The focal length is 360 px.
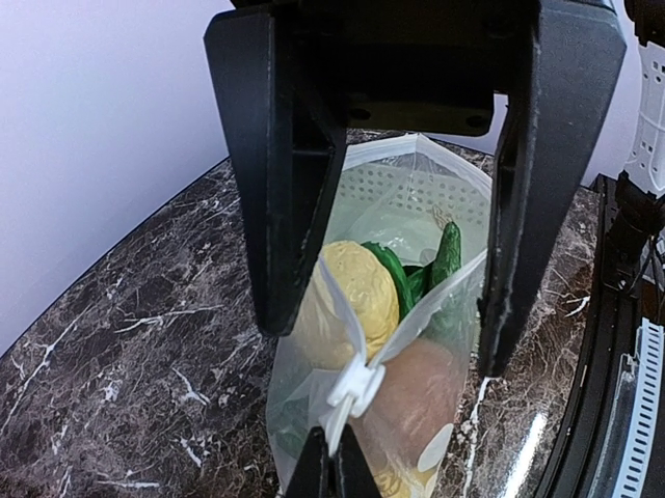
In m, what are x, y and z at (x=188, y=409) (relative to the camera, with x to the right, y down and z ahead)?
(-0.151, 0.178, 0.352)

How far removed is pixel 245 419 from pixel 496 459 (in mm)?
258

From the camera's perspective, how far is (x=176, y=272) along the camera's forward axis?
19.79 inches

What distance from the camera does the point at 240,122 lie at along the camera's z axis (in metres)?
0.074

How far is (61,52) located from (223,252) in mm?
422

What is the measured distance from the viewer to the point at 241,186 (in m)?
0.078

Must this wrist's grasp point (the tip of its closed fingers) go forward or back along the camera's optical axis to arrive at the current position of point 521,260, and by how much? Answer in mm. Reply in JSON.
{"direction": "back", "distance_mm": 32}

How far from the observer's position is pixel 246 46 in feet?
0.226

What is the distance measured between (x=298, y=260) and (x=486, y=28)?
7.7cm

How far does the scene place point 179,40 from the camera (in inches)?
21.53

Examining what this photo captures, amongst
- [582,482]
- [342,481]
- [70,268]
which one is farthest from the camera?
[70,268]

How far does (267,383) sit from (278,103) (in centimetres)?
34.8

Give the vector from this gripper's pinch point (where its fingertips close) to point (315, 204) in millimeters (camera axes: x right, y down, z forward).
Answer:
(-5, -68, 17)

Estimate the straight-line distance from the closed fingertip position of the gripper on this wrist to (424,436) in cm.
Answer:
7.5

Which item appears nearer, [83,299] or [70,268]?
[83,299]

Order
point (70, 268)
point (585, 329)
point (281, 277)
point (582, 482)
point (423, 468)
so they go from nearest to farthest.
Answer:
point (281, 277) → point (423, 468) → point (582, 482) → point (585, 329) → point (70, 268)

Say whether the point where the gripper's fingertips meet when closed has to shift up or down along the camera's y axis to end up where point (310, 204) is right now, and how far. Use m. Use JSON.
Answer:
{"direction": "up", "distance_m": 0.068}

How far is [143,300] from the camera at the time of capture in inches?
18.52

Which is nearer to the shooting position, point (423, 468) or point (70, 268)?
point (423, 468)

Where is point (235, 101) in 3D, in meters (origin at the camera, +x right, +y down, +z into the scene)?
(-0.020, -0.033, 0.073)

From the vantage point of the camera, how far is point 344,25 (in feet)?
0.238

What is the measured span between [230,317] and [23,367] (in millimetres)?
367

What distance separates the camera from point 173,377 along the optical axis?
1.252ft

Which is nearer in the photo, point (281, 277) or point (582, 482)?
point (281, 277)

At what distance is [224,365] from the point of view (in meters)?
0.389

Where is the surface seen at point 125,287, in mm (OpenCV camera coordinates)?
(-307, 58, 493)

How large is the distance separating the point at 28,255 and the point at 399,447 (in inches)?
24.22
